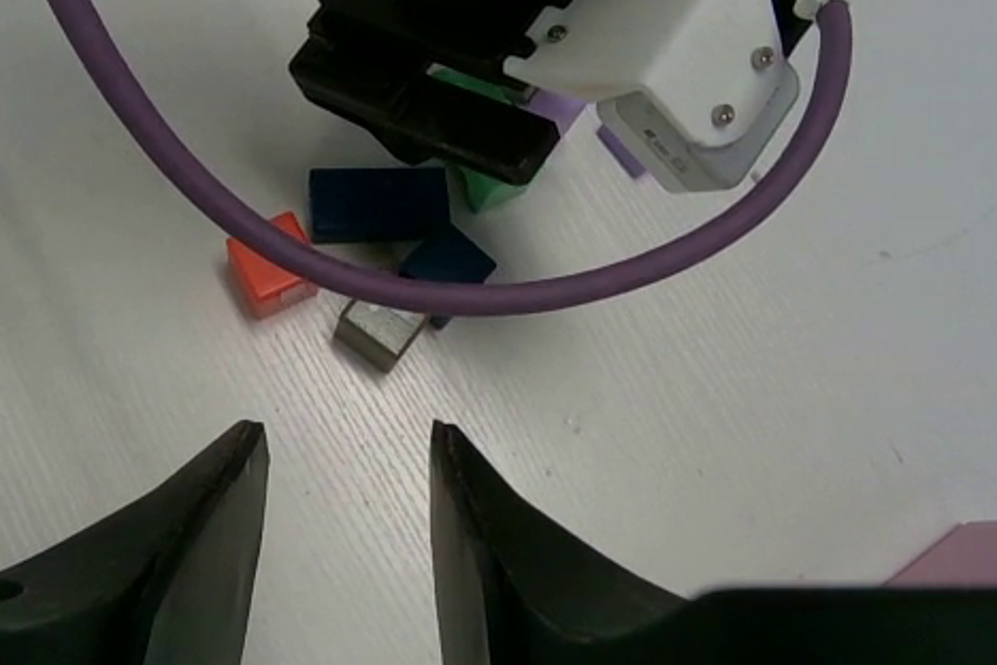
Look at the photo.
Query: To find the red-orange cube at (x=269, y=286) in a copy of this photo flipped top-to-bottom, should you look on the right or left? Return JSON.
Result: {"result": "left"}
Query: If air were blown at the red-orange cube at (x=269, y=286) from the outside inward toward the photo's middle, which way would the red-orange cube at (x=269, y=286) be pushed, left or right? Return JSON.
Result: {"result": "right"}
